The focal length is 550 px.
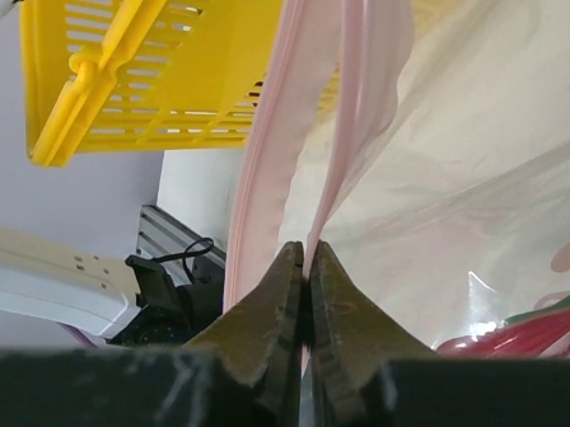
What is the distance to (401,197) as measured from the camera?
42.0 centimetres

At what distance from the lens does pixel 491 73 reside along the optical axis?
36.5 centimetres

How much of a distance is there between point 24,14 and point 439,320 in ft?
1.350

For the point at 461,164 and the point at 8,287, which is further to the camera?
the point at 8,287

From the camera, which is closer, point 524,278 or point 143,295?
point 524,278

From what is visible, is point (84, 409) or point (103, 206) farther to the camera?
point (103, 206)

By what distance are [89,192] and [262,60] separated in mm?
524

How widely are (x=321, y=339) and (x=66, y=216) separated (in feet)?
2.664

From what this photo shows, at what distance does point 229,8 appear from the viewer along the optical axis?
12.45 inches

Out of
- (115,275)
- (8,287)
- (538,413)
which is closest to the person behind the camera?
(538,413)

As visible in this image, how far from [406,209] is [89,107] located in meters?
0.239

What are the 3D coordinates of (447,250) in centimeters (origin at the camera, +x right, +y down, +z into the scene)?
(11.8, 2.6, 39.2)

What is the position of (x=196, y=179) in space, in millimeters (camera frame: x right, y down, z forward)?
(-119, -47, 725)

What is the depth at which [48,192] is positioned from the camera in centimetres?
79.0

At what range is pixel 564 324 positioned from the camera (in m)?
0.282

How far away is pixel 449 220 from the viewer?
39.1cm

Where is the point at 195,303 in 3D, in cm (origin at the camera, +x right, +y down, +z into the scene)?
(-10.0, 9.7, 60.9)

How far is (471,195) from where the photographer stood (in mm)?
378

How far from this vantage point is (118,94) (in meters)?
0.350

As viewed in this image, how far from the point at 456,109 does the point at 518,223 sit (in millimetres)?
96

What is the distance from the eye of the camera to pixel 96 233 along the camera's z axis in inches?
33.96

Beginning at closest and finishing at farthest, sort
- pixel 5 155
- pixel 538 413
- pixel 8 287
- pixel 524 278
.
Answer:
1. pixel 538 413
2. pixel 524 278
3. pixel 8 287
4. pixel 5 155

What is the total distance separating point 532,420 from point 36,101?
45.2cm
